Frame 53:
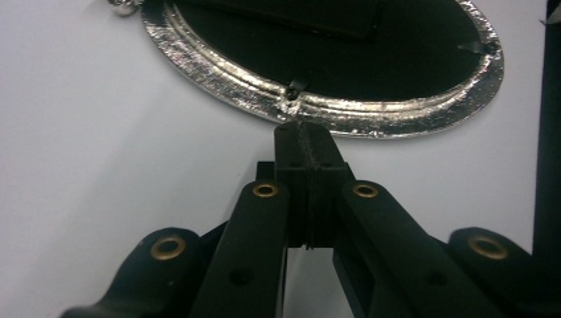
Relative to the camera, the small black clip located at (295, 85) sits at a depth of 10.3 cm.
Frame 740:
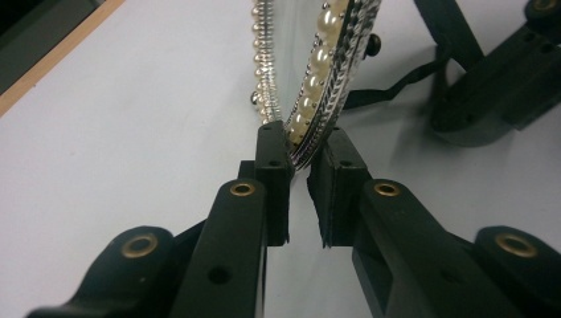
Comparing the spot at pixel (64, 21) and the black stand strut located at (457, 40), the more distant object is the spot at pixel (64, 21).
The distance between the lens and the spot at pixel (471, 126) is 10.2 cm.
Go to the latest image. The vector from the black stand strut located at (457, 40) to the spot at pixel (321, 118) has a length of 10.1 cm.
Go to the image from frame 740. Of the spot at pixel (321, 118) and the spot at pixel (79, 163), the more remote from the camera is the spot at pixel (79, 163).
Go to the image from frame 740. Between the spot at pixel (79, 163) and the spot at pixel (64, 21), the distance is 175.0 cm.
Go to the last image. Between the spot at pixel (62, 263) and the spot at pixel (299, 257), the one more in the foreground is the spot at pixel (299, 257).
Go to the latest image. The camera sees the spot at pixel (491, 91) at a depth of 9.6 cm.
